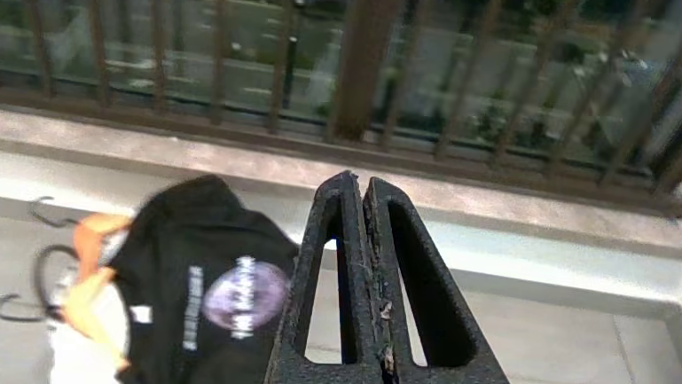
> Identify the one closer to the camera: the spot at pixel (226, 230) or the spot at pixel (573, 195).
[1] the spot at pixel (226, 230)
[2] the spot at pixel (573, 195)
[1]
> The spot at pixel (205, 136) is how far from the camera?
[1] 4.3 ft
[2] 9.1 ft
[3] 19.0 ft
[4] 39.9 ft
[1]
> Tell me the distance from the camera to the spot at pixel (646, 212).
[1] 2.8 ft
[2] 4.5 ft
[2]
> What is the distance between the camera and the spot at pixel (448, 215)?
[1] 7.0 ft
[2] 4.3 ft
[3] 2.6 ft
[2]
> Determine whether the spot at pixel (460, 243) is positioned at a distance of less than 2.3 ft from the camera.
[1] No
[2] Yes
[1]
> does the spot at pixel (231, 158) exceed 6.3 ft in distance from the camera
[1] No
[2] Yes
[1]
> How long would a straight line from the spot at pixel (231, 158) to the spot at pixel (573, 195) be?
[1] 12.2 ft
[2] 7.3 ft
[3] 4.4 ft
[4] 2.6 ft
[4]
